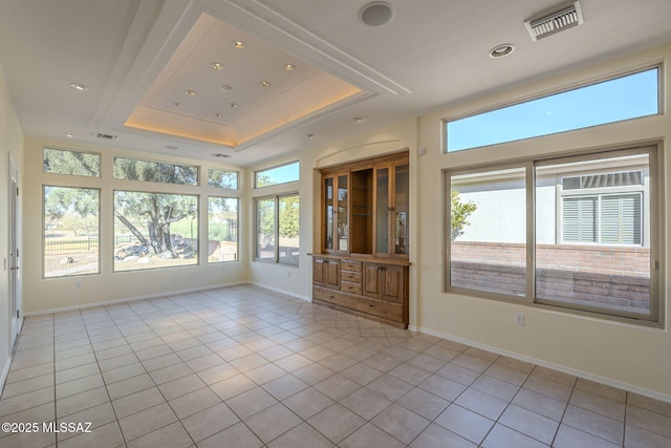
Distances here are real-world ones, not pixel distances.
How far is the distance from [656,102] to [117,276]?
7748 millimetres

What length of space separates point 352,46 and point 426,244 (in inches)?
102

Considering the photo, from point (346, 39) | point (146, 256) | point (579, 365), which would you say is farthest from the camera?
point (146, 256)

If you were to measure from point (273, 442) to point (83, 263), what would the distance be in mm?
5338

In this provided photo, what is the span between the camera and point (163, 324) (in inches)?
176

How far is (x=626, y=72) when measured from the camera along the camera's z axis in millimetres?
2756

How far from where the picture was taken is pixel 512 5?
2.06 meters

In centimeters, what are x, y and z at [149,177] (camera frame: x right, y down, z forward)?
(-373, -93, 616)

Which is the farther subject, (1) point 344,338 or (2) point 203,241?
(2) point 203,241

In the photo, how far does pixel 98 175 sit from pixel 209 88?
3317mm

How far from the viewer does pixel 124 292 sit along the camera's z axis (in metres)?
5.79

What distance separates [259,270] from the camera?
718 cm

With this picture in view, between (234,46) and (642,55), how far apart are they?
143 inches

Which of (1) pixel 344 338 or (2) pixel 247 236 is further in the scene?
(2) pixel 247 236

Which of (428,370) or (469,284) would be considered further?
(469,284)

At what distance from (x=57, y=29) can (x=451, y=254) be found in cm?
438

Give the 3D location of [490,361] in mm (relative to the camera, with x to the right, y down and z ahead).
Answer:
(1642, 1458, 3262)

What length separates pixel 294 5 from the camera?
2.06m

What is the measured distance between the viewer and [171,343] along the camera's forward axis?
376 centimetres

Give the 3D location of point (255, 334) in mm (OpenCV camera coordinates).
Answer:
(-1064, 1460, 4074)

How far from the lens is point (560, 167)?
10.5 ft

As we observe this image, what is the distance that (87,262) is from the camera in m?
5.49

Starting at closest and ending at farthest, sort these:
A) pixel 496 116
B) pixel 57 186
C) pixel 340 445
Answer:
pixel 340 445, pixel 496 116, pixel 57 186
